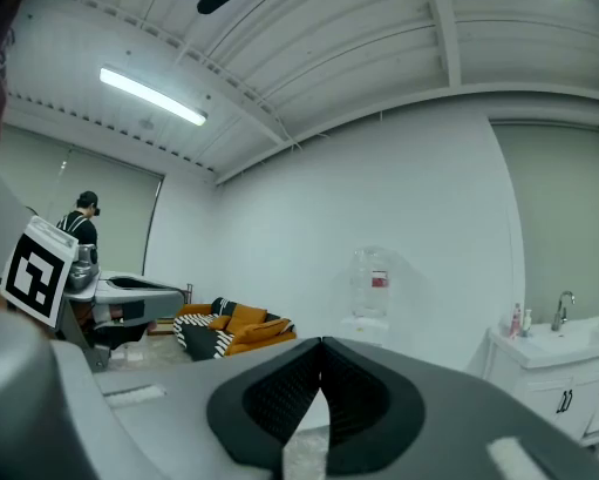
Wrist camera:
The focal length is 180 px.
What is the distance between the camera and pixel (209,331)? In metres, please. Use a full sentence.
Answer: The estimated depth of pixel (209,331) from the camera is 2.0m.
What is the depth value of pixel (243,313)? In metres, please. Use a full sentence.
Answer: The estimated depth of pixel (243,313) from the camera is 2.2m.
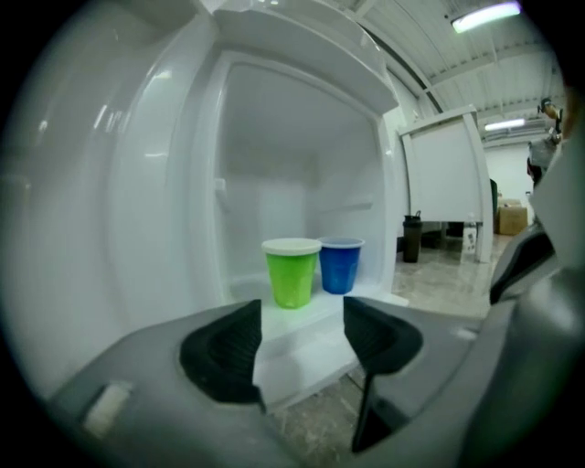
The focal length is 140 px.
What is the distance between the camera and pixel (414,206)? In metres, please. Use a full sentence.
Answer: The estimated depth of pixel (414,206) from the camera is 0.7m.
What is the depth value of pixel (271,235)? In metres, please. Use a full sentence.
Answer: The estimated depth of pixel (271,235) from the camera is 0.3m.
